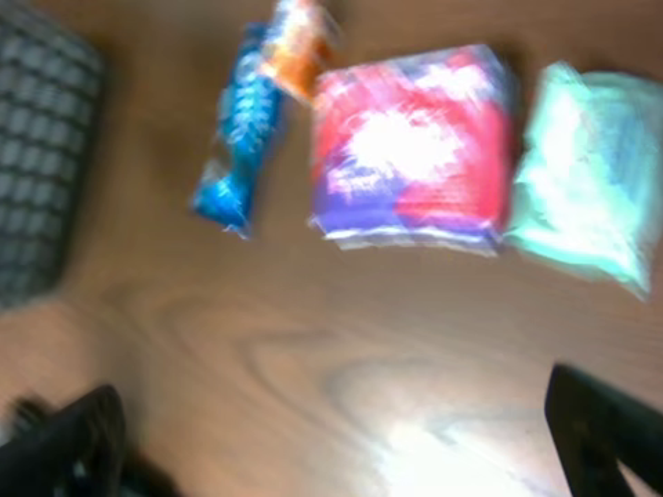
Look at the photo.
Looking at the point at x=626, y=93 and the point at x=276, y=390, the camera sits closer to the point at x=626, y=93.
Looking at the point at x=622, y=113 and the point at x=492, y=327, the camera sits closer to the point at x=622, y=113.
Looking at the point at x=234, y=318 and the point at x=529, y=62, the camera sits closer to the point at x=529, y=62.
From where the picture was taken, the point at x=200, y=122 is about 0.470 metres away.
